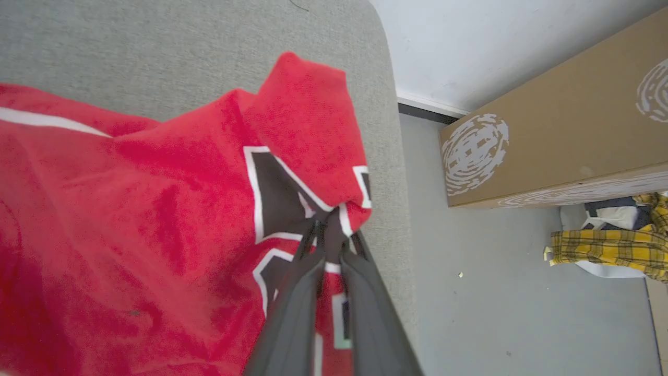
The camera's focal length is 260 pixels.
[request] Can you tell me which is farther away, the grey floor at pixel (496, 292) or the long cardboard box at pixel (553, 131)?
[reply] the grey floor
[request] Is distance camera to the yellow plaid cloth at pixel (610, 250) smaller than 200 centimetres? Write 1 for yes and 0 for no.
[reply] 1
[request] Does the surface at (544, 256) or the surface at (69, 40) sit farther from the camera?
[reply] the surface at (544, 256)
[request] Is the surface at (404, 269) in front of the surface at (453, 122), as seen from the camera? Write 1 for yes and 0 for no.
[reply] 1
